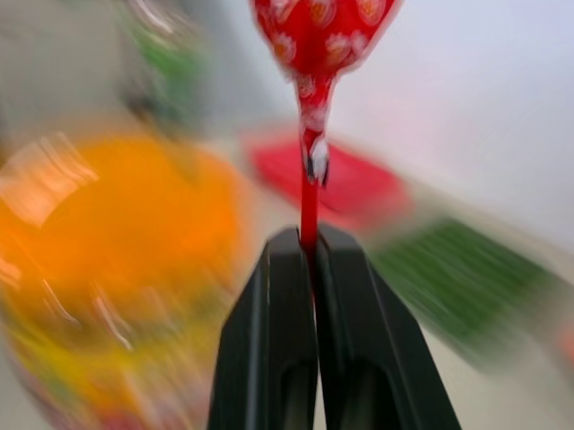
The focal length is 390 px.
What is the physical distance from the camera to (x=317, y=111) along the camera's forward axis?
81 millimetres

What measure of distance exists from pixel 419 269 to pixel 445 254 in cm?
6.0

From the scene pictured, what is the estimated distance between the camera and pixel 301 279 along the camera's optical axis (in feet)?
0.229

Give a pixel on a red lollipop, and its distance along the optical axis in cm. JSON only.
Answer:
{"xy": [327, 17], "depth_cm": 7.3}

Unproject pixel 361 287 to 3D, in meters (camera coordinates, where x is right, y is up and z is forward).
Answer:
(0.013, -0.013, 0.068)

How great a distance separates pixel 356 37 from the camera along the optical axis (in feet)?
0.248

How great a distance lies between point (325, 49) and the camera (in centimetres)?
7.6

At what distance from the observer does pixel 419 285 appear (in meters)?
0.454

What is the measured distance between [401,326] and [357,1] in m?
0.060

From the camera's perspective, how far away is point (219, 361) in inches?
2.41

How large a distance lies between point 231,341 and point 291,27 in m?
0.059

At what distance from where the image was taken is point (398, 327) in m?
0.063

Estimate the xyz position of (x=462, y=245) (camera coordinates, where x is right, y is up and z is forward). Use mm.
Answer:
(246, -43, 542)

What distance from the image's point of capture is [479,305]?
43.4 centimetres
